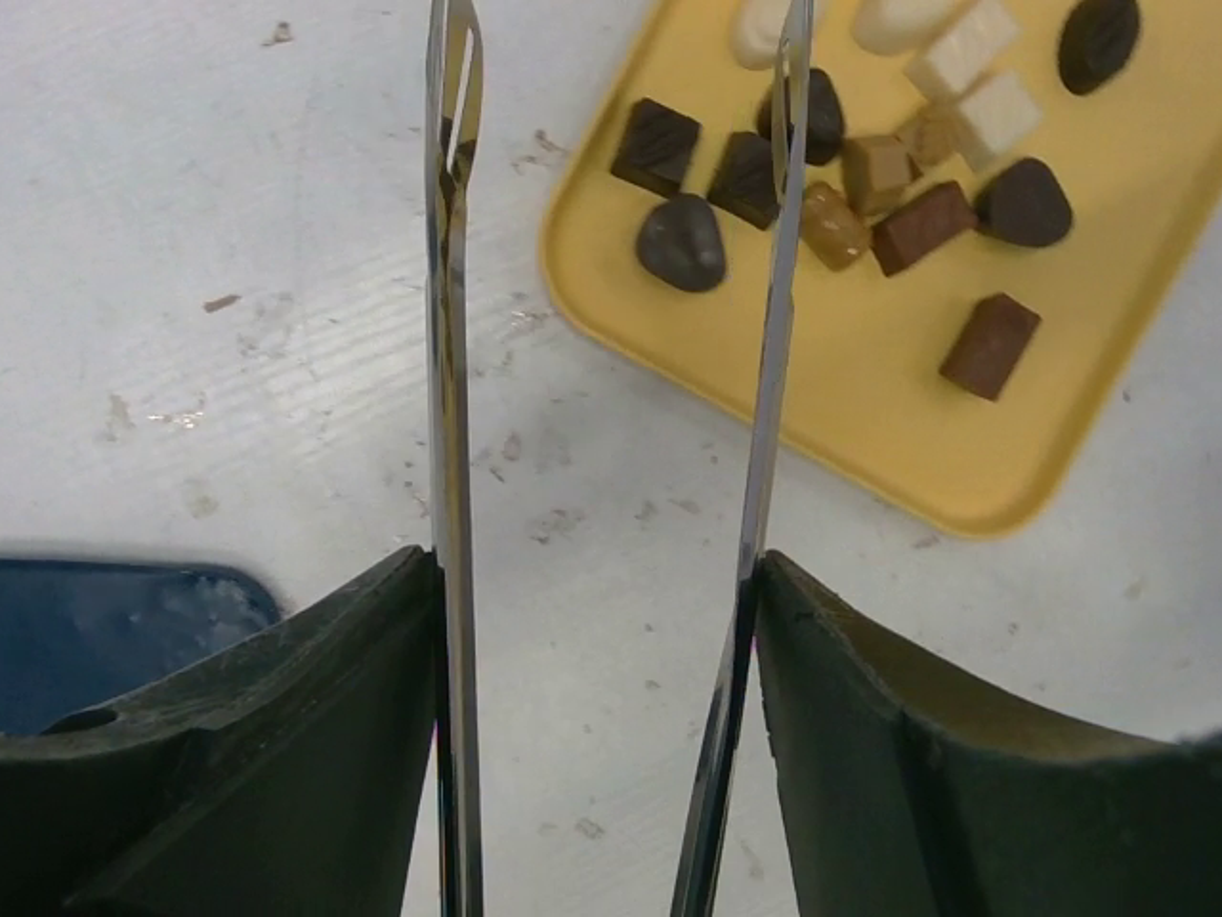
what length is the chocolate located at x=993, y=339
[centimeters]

It measures roughly 3.6 cm.

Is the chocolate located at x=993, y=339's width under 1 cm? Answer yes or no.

No.

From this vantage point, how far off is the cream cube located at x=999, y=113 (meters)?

I'd estimate 0.293 m.

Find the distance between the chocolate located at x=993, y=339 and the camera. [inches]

It's about 11.9 in away.

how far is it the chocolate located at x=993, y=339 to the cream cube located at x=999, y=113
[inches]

Estimated: 3.1 in.

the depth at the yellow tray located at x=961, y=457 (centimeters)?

The depth is 32.4 cm.

